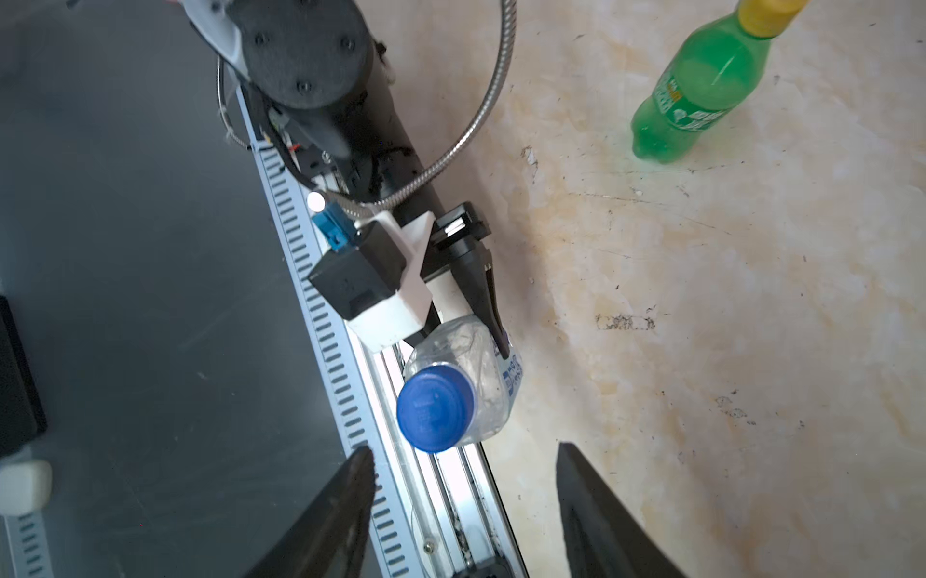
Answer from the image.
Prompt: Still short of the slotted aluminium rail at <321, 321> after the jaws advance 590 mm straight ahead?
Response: No.

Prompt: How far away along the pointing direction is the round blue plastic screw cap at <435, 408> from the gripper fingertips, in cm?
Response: 3.7

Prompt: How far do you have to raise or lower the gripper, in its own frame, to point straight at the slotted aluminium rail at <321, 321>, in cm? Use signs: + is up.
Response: -10.4

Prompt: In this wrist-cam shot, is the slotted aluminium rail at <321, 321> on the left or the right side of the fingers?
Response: left

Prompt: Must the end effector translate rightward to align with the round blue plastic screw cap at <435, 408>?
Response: No.

